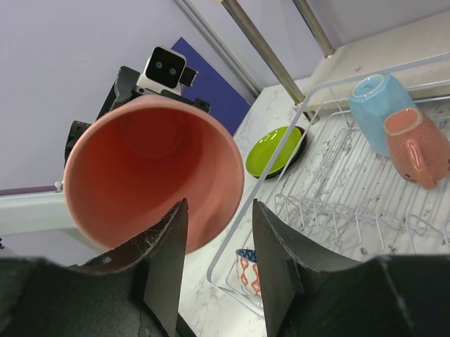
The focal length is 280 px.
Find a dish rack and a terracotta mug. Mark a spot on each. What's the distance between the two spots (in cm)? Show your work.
Dish rack: pixel (344, 196), depth ≈ 46.3 cm
Terracotta mug: pixel (419, 147), depth ≈ 32.2 cm
Difference across the image ≈ 7.7 cm
Depth difference = 46.3 − 32.2 = 14.1 cm
Distance = √(difference across the image² + depth difference²) = √(7.7² + 14.1²) = 16.1 cm
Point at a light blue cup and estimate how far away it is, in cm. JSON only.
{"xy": [378, 96], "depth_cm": 37.3}
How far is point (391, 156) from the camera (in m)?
0.364
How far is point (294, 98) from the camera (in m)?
0.613
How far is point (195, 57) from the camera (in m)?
0.840
